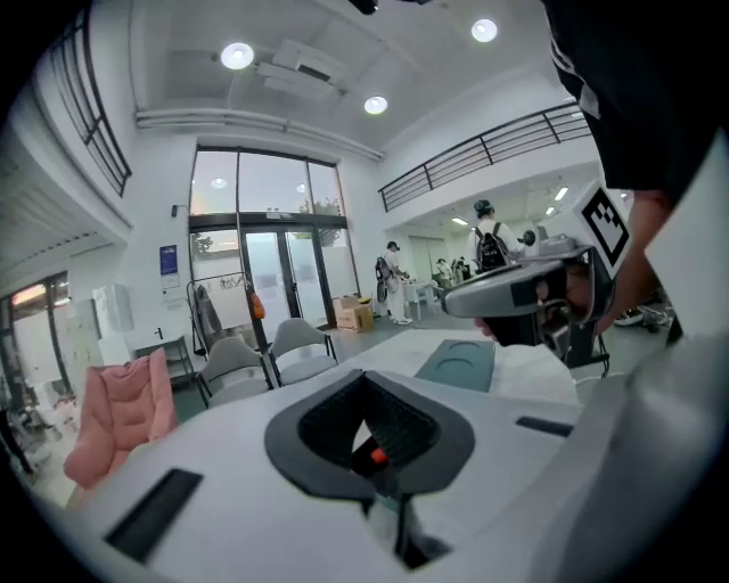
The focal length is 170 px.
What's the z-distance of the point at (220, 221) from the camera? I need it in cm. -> ~242.7 centimetres.
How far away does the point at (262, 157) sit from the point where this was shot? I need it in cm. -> ~301.8 centimetres.
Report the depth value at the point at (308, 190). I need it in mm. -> ~3778 millimetres.
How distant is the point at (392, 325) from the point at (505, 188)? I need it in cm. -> ~386.9 centimetres.
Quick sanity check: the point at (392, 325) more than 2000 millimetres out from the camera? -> Yep.
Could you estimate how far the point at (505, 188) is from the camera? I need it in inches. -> ~105.1 inches.
